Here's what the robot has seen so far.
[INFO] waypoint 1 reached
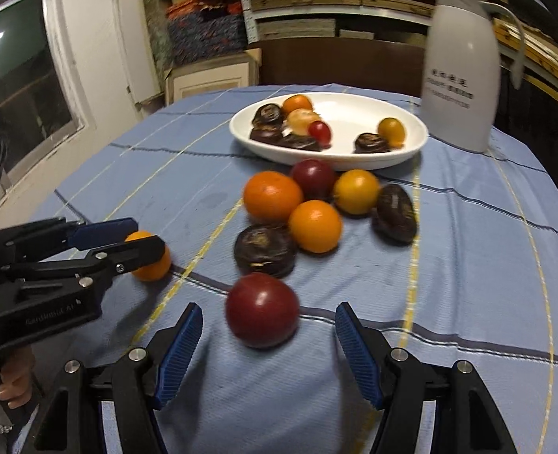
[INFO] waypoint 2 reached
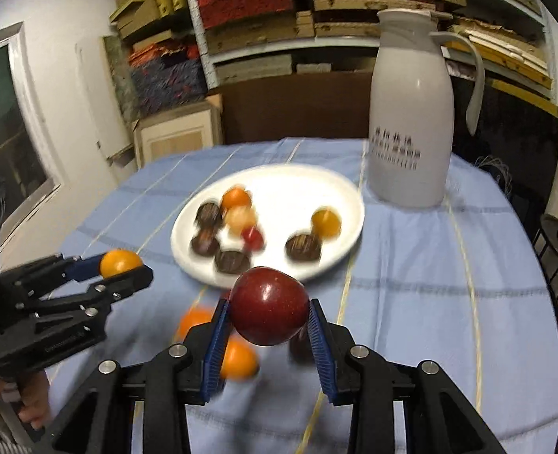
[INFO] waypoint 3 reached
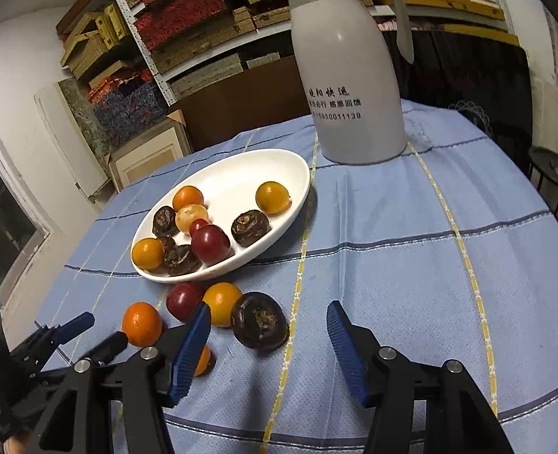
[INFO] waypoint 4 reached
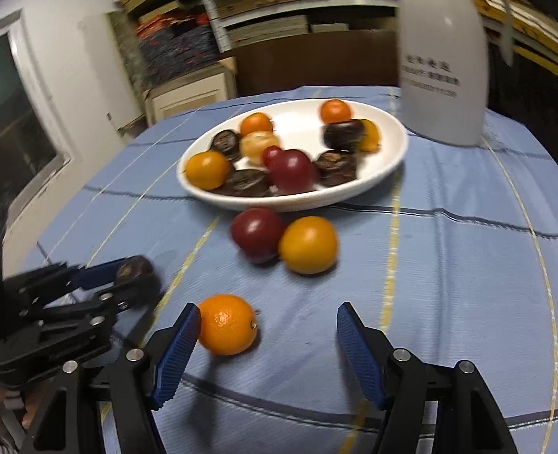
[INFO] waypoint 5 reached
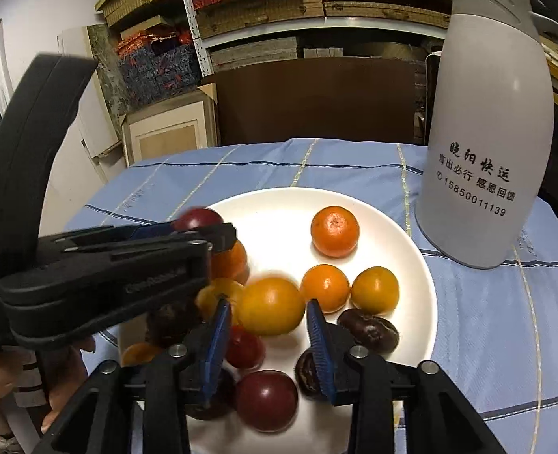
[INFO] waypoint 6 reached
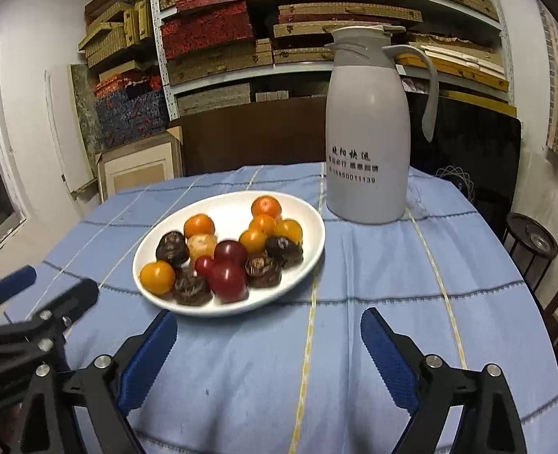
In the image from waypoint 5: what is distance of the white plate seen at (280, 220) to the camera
26.2 cm.
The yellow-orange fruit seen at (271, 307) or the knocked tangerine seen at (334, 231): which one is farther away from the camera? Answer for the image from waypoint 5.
The knocked tangerine.
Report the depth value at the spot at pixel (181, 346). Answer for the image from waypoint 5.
7.4 cm.
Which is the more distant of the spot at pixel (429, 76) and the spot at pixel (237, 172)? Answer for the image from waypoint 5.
The spot at pixel (429, 76).
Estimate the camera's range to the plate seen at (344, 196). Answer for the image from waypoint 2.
33.9 cm.
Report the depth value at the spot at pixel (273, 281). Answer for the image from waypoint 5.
11.8 cm.
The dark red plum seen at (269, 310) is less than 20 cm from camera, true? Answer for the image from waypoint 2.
Yes.
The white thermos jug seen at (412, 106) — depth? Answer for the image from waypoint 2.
25.3 cm.
